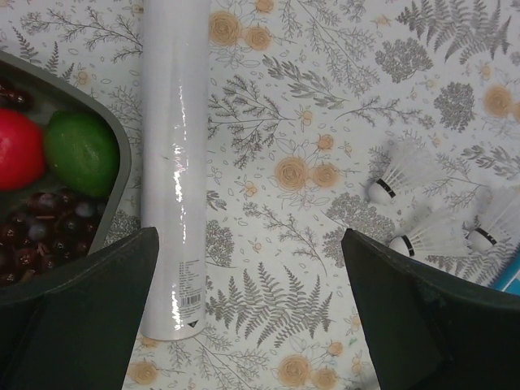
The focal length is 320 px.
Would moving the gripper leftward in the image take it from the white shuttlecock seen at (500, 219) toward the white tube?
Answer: Yes
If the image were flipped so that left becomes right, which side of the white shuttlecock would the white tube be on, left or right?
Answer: Right
